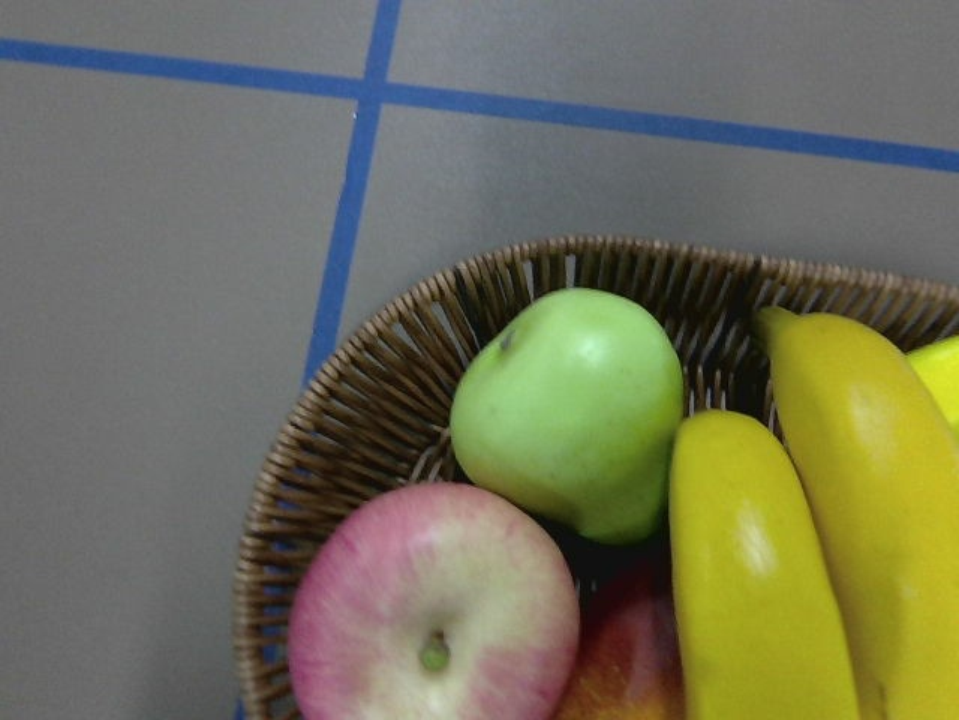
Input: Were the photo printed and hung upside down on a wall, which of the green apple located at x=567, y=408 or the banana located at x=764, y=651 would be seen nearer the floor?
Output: the green apple
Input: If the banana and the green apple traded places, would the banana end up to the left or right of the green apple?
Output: left
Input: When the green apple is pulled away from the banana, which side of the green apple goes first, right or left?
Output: left
